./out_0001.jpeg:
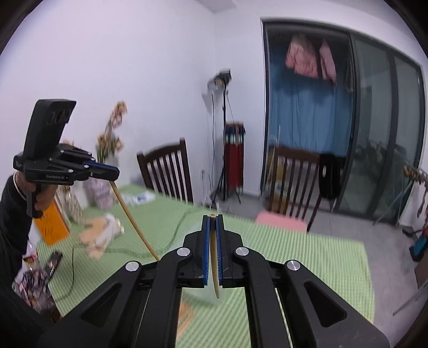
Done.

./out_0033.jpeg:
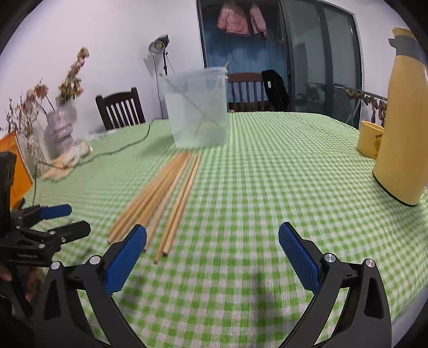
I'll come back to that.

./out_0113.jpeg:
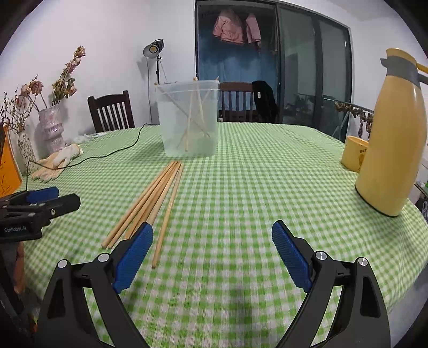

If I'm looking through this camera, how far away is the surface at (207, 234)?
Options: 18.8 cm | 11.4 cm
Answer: 18.8 cm
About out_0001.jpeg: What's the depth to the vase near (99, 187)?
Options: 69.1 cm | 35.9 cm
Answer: 69.1 cm
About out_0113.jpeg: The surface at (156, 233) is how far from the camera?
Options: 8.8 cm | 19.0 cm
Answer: 19.0 cm
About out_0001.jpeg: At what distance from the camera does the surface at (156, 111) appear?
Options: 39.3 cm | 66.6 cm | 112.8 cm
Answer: 112.8 cm
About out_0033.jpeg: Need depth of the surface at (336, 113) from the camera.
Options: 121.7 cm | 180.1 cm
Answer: 180.1 cm
